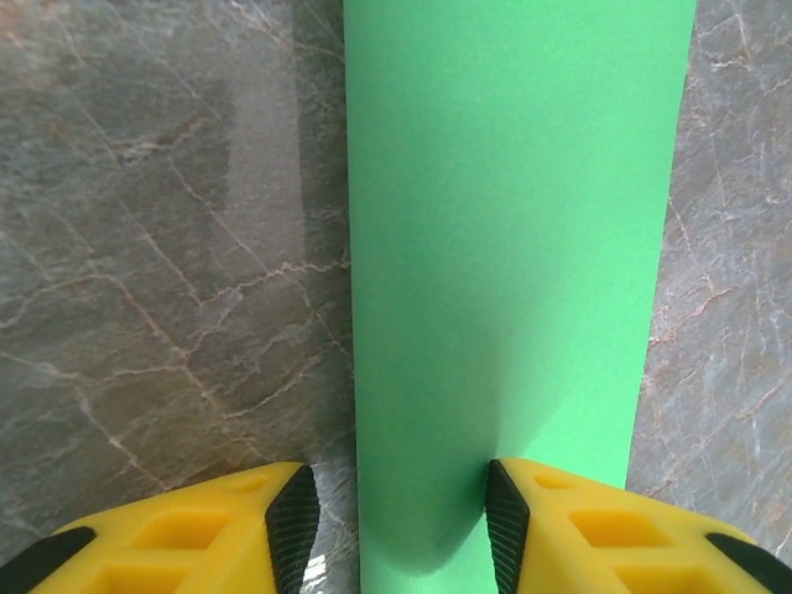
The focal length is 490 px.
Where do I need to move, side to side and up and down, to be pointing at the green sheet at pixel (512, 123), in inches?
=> right: 0.8, up: 2.5
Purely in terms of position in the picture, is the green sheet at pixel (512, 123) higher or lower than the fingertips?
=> higher
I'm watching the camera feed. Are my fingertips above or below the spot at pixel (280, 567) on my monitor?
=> above
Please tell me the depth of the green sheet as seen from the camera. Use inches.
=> 3.3
